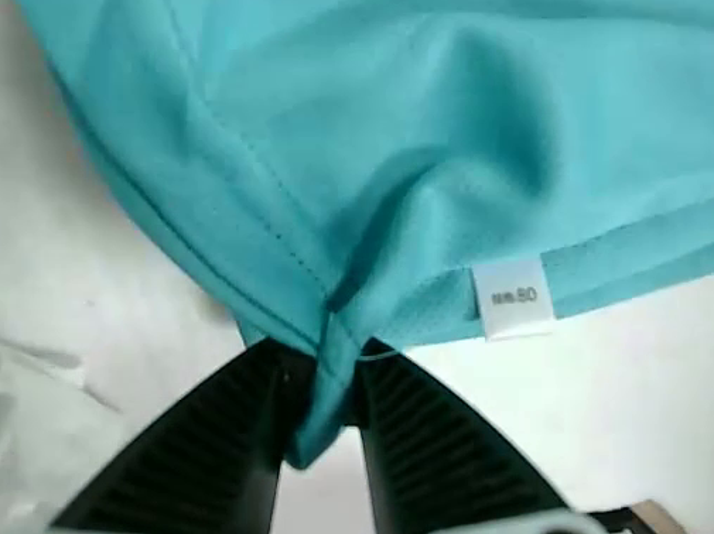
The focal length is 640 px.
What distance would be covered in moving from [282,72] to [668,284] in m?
0.110

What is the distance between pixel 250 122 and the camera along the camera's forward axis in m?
0.134

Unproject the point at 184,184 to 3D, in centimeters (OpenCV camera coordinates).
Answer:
(-3.5, -1.7, 13.1)

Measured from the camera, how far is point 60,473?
0.564 ft

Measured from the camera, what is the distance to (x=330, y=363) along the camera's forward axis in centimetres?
12.7

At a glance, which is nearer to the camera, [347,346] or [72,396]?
[347,346]

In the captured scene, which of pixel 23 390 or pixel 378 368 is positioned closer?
pixel 378 368

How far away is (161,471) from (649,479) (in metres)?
0.179

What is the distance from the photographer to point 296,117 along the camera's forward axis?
0.135 m

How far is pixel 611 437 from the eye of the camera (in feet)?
0.666

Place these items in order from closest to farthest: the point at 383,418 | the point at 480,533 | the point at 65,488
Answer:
1. the point at 480,533
2. the point at 383,418
3. the point at 65,488

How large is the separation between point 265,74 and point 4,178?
0.235 feet

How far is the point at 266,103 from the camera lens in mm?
134

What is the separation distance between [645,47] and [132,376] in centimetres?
15.6

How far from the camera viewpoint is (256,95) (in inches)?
5.25

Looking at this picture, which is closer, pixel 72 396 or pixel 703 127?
pixel 703 127

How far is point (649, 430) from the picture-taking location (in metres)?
0.202

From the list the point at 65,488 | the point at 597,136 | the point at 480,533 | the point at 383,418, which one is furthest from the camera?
the point at 65,488

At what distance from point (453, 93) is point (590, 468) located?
5.40 inches

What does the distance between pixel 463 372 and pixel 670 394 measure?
0.065 m

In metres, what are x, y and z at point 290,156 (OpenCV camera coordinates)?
(-0.014, -0.024, 0.136)

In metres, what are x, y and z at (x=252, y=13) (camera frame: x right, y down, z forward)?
(-0.021, -0.052, 0.130)

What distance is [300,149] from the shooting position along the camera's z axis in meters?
0.136
